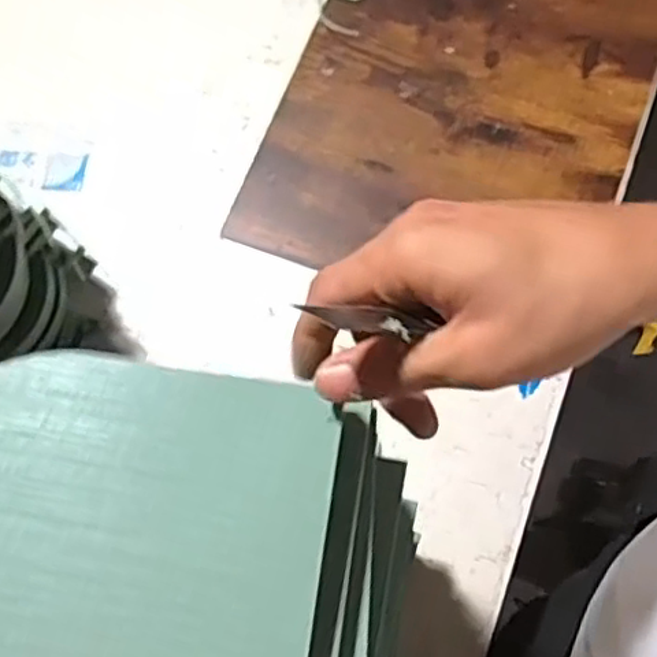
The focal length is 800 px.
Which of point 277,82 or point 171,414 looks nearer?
point 171,414

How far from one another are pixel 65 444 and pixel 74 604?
0.198 feet

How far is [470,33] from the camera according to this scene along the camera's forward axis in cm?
78.1

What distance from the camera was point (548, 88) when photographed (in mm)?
754

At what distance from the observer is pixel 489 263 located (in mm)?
265

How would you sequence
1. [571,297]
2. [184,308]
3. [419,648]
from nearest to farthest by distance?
[571,297], [419,648], [184,308]

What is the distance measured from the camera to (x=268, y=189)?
0.739 meters

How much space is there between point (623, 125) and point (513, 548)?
39.6 centimetres

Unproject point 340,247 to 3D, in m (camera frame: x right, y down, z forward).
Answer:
(0.010, -0.071, 0.719)

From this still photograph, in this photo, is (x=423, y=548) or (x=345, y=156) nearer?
(x=423, y=548)

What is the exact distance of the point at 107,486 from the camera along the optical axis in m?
0.306

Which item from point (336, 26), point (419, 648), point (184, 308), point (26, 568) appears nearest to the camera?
point (26, 568)

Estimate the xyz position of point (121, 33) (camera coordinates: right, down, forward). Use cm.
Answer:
(-20.1, -28.4, 79.2)

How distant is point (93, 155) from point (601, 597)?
22.61 inches

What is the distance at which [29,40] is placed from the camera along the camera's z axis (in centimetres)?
79.0

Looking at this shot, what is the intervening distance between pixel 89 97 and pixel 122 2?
0.105 metres

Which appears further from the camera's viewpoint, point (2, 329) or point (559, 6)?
point (559, 6)

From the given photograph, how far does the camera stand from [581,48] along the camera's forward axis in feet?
2.519

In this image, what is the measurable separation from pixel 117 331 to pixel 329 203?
22.1cm

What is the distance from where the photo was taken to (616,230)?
270 millimetres

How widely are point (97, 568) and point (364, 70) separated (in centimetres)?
58.5

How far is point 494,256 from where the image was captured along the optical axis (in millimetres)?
265

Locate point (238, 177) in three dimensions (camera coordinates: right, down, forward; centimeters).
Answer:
(-8.2, -13.7, 74.0)
